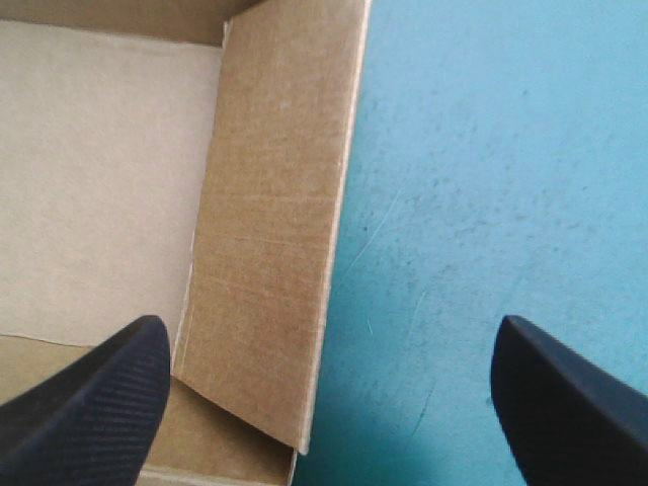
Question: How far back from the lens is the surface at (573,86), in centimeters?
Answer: Somewhere near 28.9 centimeters.

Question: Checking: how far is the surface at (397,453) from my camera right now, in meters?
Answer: Looks like 0.280 meters.

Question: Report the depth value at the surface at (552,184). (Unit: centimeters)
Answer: It's about 28.7 centimeters away.

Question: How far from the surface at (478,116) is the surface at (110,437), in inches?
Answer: Around 10.0 inches, point to point.

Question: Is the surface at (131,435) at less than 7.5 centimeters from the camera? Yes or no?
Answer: no

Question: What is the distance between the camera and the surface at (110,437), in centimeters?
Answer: 9.3 centimeters, roughly.

